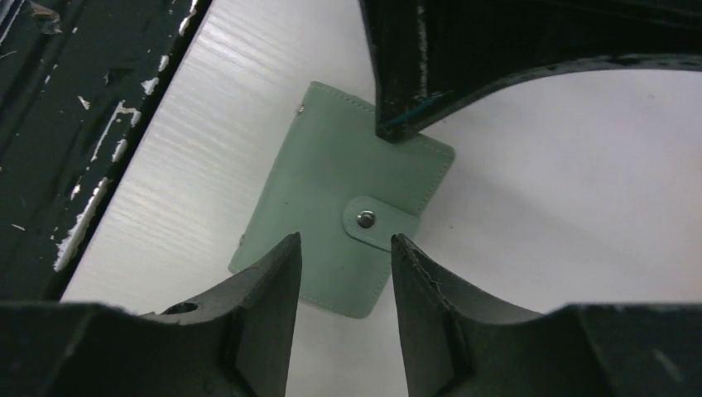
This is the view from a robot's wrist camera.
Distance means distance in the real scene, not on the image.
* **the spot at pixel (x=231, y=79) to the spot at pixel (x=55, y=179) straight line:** 92 mm
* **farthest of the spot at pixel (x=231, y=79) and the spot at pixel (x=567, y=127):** The spot at pixel (x=567, y=127)
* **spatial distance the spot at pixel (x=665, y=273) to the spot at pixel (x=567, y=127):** 145 mm
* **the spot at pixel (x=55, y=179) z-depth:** 160 mm
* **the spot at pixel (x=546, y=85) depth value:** 232 mm
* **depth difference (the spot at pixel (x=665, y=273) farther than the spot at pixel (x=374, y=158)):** 90 mm
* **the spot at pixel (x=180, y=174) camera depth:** 175 mm
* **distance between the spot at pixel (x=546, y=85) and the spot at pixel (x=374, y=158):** 138 mm
